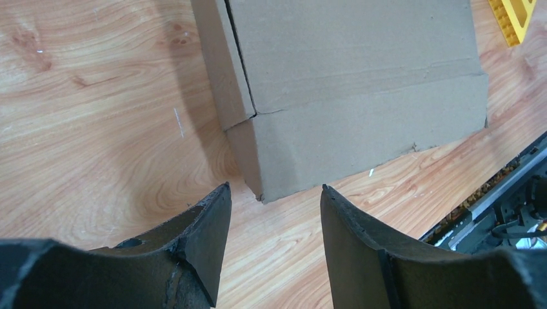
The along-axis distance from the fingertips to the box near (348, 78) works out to 9.1 cm.
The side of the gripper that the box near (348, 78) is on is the right.
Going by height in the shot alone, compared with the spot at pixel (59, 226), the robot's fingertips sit higher.
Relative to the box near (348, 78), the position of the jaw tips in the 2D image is lower.
